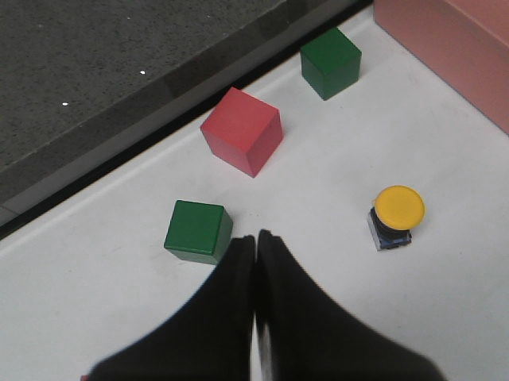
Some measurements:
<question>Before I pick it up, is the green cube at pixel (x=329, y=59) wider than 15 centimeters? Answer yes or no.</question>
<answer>no</answer>
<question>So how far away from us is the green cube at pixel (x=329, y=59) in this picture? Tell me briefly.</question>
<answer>The green cube at pixel (x=329, y=59) lies at roughly 42 centimeters from the camera.</answer>
